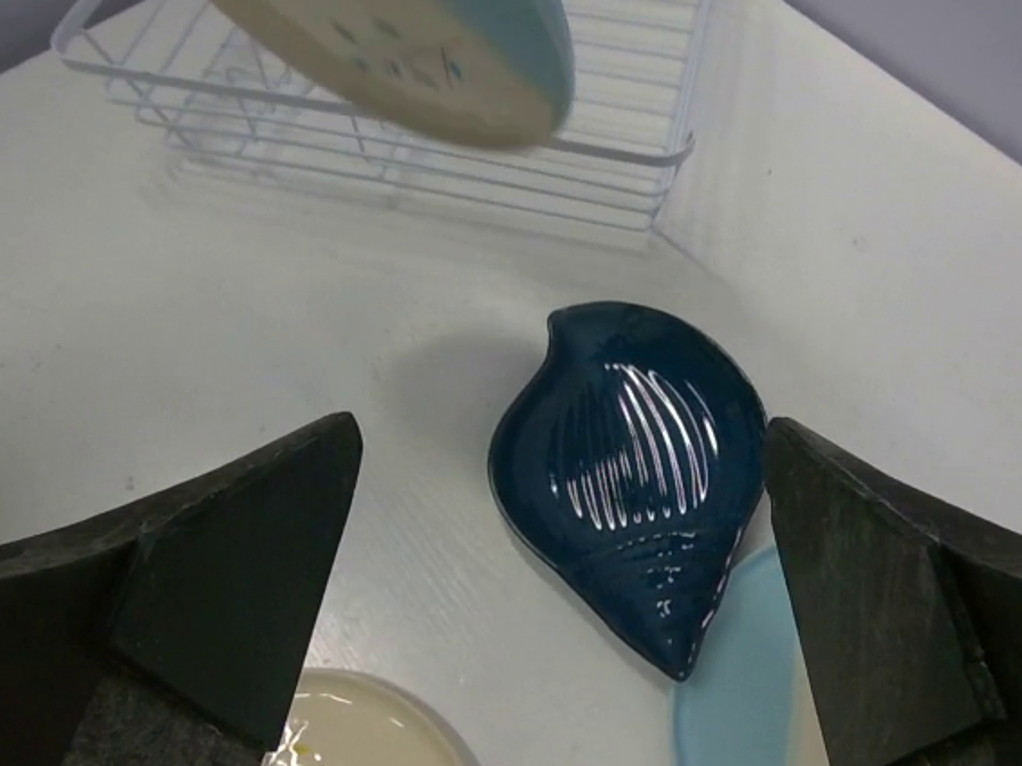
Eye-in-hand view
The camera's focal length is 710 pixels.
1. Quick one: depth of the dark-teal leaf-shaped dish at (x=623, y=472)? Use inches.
16 in
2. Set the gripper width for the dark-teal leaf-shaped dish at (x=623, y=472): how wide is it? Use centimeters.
15 cm
